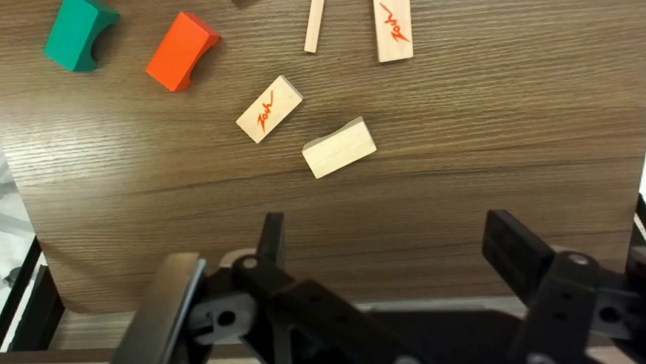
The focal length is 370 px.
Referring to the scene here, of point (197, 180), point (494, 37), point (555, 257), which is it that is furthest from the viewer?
point (197, 180)

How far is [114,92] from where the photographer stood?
0.36m

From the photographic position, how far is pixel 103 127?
373 mm

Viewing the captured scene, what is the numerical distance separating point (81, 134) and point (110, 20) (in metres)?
0.12

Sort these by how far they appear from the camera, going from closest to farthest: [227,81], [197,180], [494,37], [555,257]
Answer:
[555,257]
[494,37]
[227,81]
[197,180]

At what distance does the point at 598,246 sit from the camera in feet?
1.24

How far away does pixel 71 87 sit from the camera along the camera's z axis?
14.21 inches

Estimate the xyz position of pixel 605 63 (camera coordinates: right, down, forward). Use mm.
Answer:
(242, -103, 318)

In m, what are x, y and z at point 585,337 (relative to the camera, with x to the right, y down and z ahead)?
(0.056, 0.033, 0.079)

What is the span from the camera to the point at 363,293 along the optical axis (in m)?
0.42

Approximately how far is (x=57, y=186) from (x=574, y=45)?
524mm

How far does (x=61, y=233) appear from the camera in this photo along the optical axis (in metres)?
0.43

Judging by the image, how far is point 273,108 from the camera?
335 mm

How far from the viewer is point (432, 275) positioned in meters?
0.41

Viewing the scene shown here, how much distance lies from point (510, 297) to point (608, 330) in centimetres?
32.7

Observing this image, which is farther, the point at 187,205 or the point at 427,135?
the point at 187,205

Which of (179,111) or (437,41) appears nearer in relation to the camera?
(437,41)

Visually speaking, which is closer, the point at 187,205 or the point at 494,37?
the point at 494,37

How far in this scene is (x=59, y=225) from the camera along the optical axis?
42.3 cm

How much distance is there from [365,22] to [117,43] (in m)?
0.23

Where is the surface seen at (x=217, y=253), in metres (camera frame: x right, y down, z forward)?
(-0.119, 0.078, 0.417)

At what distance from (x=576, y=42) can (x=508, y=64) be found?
0.182 feet
